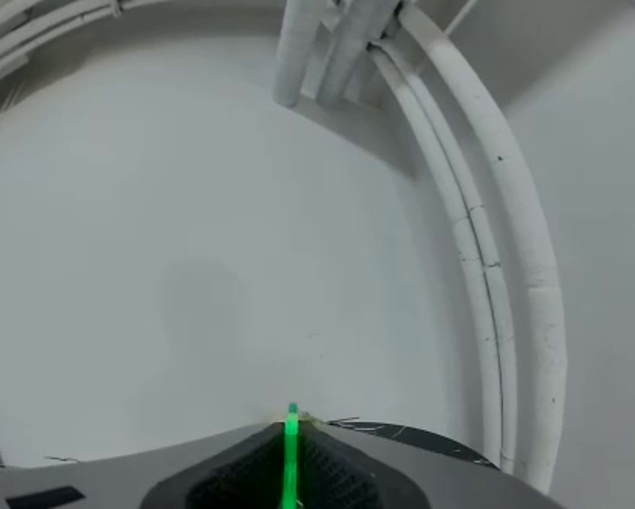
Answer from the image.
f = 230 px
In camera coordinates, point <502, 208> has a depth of 58.1cm.
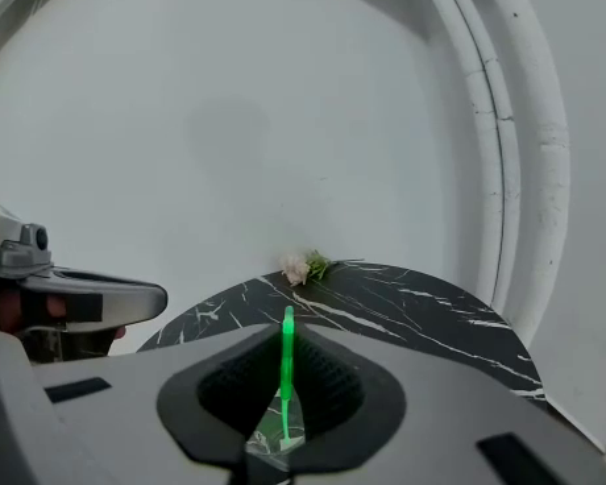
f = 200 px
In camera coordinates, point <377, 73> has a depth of 63.4cm.
